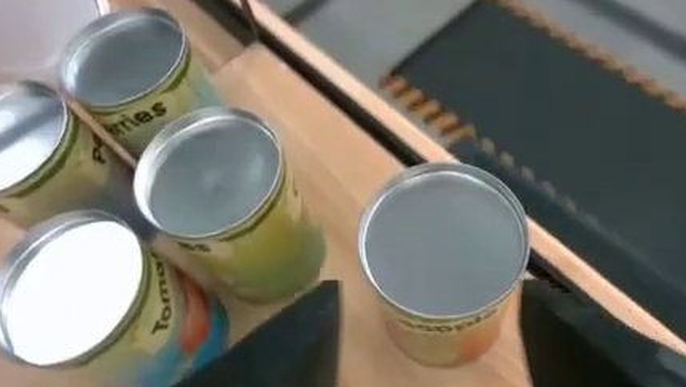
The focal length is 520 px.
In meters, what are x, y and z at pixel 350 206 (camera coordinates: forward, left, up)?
(0.334, -0.006, -0.008)

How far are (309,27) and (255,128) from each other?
54.78 inches

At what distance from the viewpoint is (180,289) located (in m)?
0.259

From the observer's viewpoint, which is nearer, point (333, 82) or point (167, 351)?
point (167, 351)

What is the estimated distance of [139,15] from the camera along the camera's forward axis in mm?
302

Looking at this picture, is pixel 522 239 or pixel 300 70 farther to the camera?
pixel 300 70

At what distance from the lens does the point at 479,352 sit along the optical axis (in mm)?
256

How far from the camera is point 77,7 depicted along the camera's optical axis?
46.3cm

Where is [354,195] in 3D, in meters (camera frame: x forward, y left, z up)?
(0.337, -0.008, -0.001)

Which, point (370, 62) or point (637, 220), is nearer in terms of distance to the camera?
point (637, 220)

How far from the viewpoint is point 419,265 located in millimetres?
193

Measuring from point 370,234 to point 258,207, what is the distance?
0.057 metres

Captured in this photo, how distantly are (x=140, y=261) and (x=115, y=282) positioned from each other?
0.042 feet

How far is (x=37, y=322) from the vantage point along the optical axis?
0.221 metres

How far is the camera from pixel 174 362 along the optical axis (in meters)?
0.263

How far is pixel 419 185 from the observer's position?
20.1 centimetres

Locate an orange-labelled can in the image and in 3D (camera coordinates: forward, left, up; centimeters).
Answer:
[443, 255], at (19.2, -3.8, -2.3)

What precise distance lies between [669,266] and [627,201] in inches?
6.58
